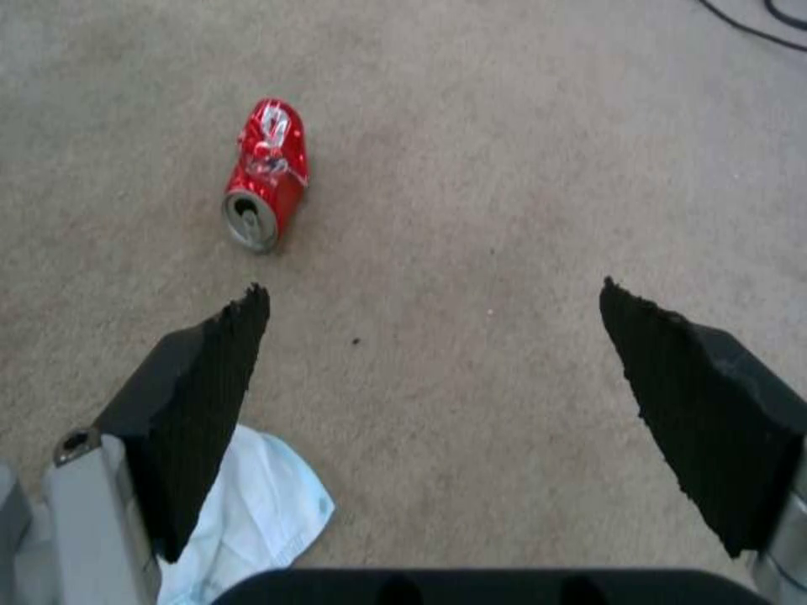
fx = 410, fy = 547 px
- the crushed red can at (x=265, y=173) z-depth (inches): 15.5
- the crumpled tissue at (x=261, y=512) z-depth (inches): 10.7
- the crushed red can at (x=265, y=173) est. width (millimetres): 74
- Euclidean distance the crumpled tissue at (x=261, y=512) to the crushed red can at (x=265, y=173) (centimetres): 23.6
